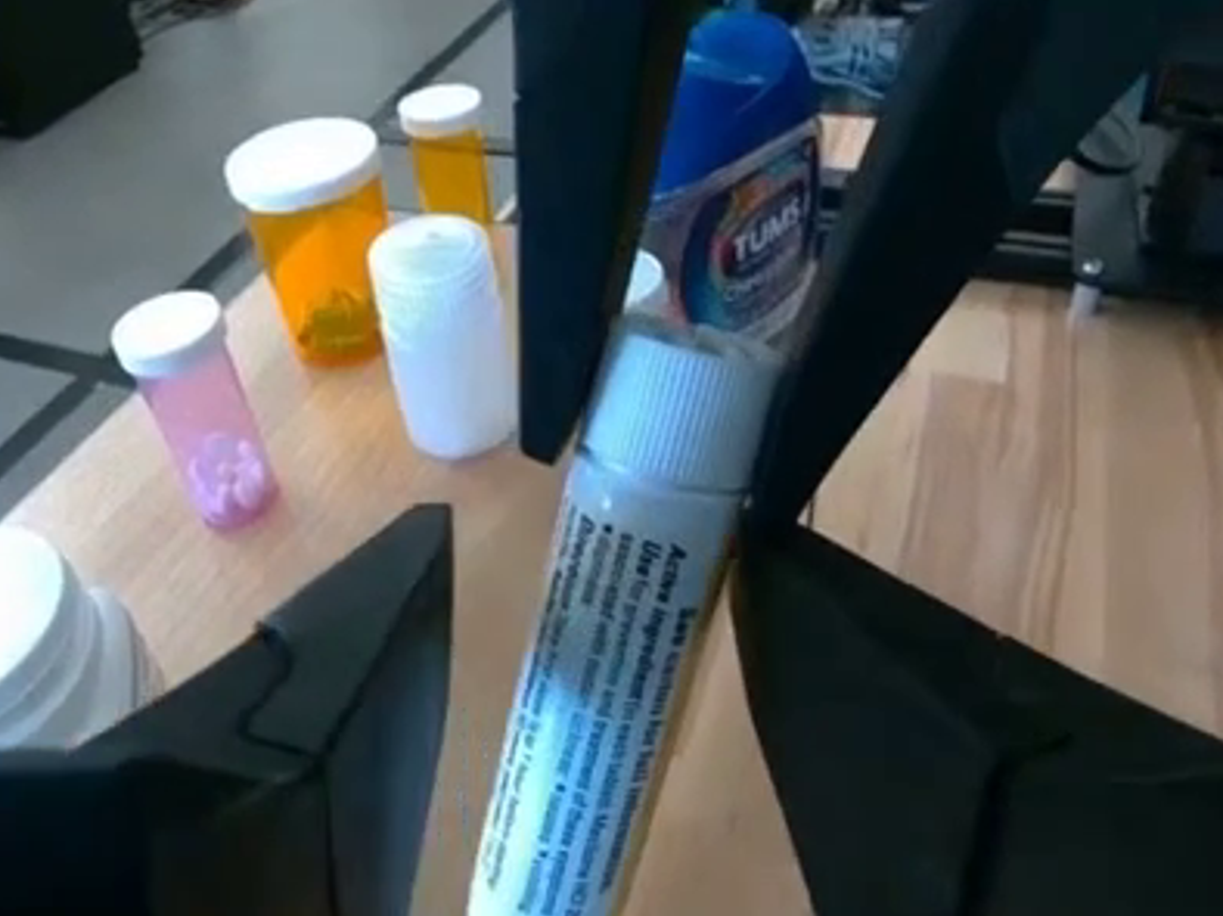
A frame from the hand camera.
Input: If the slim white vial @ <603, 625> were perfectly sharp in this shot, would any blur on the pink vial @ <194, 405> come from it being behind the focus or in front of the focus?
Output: behind the focus
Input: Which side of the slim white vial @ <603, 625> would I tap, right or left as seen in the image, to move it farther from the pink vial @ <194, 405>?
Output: left
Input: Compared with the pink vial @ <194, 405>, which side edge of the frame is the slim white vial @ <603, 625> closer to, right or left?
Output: right
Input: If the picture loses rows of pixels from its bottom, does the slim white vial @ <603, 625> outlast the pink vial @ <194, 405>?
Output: no
